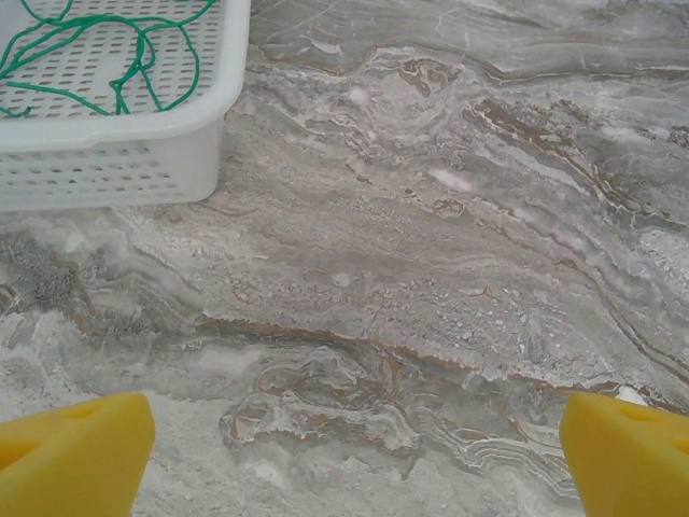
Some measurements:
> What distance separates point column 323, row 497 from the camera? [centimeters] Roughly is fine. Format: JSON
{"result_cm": 21}
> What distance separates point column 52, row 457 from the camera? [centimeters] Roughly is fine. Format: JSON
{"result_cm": 7}
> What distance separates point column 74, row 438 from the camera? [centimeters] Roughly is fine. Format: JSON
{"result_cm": 7}
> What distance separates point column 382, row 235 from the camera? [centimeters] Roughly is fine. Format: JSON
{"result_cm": 28}
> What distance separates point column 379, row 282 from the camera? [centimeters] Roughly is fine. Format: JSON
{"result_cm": 27}
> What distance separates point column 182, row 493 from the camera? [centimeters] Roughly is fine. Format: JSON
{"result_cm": 21}
